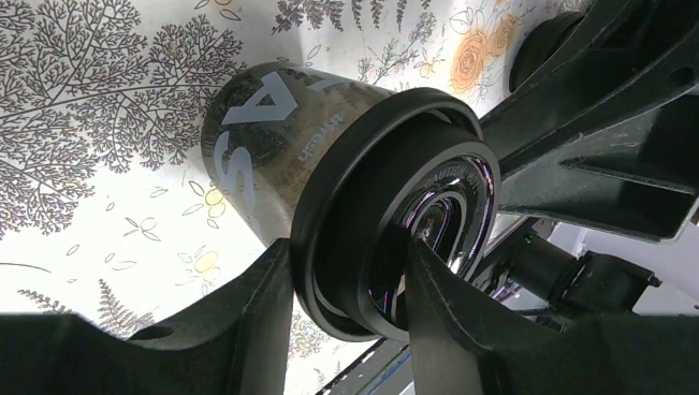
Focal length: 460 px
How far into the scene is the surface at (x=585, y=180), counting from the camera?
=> I'd say 172 mm.
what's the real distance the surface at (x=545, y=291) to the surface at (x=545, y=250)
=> Roughly 47 mm.
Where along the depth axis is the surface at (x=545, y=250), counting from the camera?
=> The depth is 531 mm.
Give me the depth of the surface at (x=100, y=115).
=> 166 mm.
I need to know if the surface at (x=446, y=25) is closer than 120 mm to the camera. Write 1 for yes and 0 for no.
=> 0
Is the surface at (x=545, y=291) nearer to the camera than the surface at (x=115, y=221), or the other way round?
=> the surface at (x=115, y=221)
